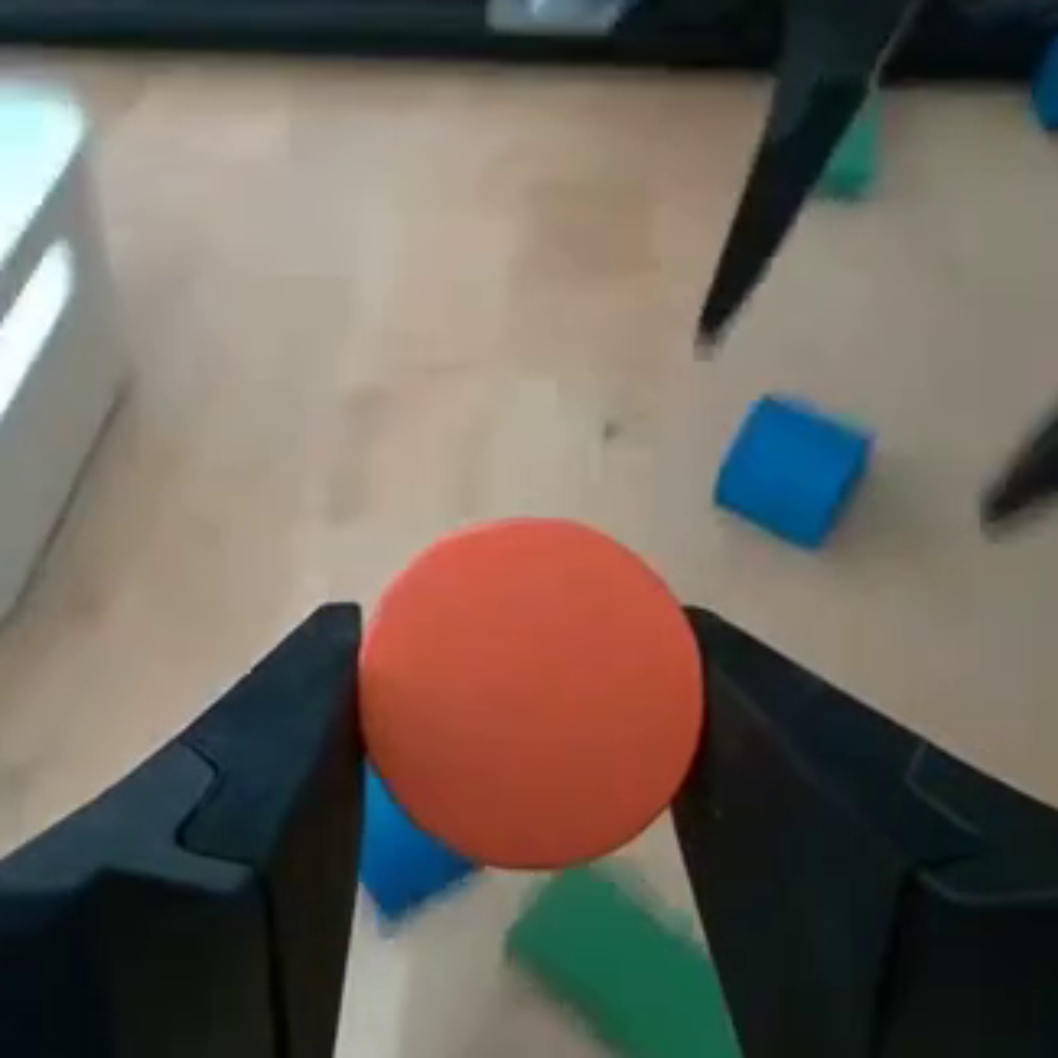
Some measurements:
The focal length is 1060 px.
Measured across, the orange-red cylinder block comes to 29 mm.
The orange-red cylinder block has a depth from the camera of 88 mm.
